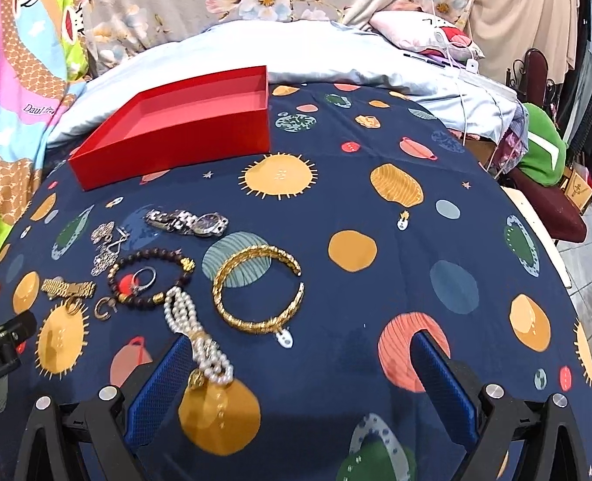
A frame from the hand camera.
pixel <103, 312> distance from viewpoint: 0.15 m
range to the empty red box located at <178, 124>: 0.22 m
pixel <375, 390> z distance from camera: 0.12 m
pixel <367, 156> depth: 0.26 m
closer to viewer pixel <135, 375> vs pixel <409, 261>: pixel <135, 375>
nearer to lens (pixel <372, 67> / pixel <171, 262>): pixel <171, 262>
